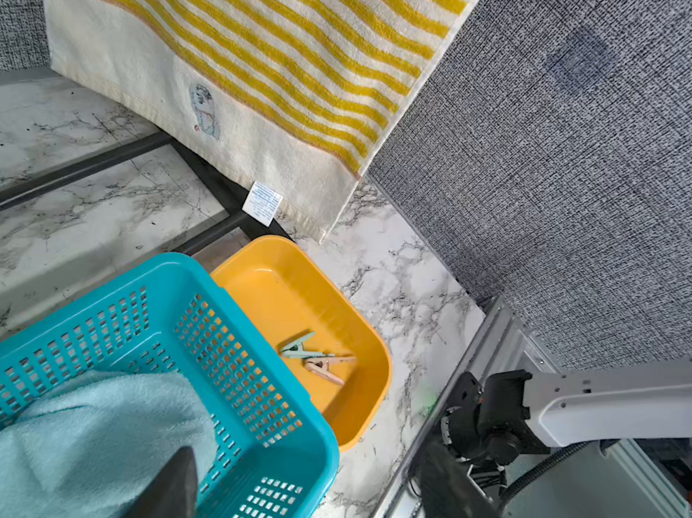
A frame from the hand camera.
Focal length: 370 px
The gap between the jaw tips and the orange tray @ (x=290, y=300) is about 426 millimetres.
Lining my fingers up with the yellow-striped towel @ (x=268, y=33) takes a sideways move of 29 millimetres left.
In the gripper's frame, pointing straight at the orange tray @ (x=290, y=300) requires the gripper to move down.
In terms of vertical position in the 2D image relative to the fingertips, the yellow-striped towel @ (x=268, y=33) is further up.
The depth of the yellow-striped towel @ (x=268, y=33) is 298 millimetres.
